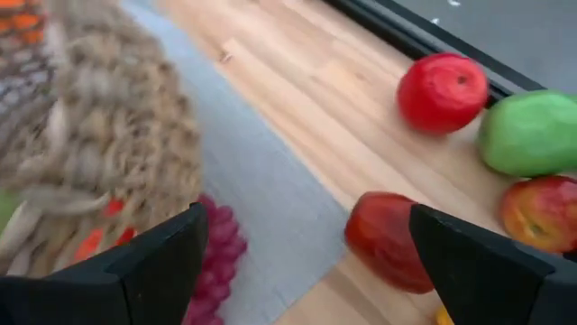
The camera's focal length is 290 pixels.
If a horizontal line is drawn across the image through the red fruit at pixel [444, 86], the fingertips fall below it.
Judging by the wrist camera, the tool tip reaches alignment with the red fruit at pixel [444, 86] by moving up.
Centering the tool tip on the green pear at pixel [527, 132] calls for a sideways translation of 19.8 cm right.
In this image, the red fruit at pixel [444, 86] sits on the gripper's right.
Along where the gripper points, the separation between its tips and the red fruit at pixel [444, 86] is 18.0 cm.
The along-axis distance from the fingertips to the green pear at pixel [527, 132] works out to 14.8 cm.
